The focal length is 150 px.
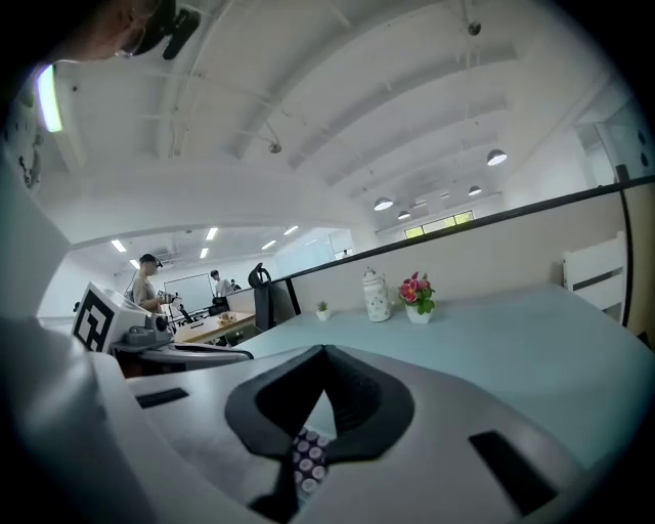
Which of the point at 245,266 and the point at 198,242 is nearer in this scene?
the point at 198,242

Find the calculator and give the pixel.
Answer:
(305, 457)

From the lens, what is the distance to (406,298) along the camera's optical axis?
1.262ft

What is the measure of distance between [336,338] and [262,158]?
3.50 meters

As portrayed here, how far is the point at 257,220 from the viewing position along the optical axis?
2.60 meters

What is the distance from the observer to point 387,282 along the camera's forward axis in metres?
0.60

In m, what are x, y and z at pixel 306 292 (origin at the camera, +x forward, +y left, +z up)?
(0.914, 0.128, -0.155)

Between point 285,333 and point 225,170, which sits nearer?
point 285,333

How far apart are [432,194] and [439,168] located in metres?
1.12

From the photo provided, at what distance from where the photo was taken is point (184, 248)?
11.651ft

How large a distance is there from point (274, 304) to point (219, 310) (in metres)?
1.55

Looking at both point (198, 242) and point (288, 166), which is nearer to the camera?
point (288, 166)

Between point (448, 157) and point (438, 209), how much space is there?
188.6 cm

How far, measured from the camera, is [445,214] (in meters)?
4.47

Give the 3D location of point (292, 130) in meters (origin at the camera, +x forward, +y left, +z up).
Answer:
(2.274, 0.662, 2.543)

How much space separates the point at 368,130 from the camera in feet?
8.49

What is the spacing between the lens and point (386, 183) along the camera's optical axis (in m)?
4.36

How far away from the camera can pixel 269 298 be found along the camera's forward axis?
0.92m
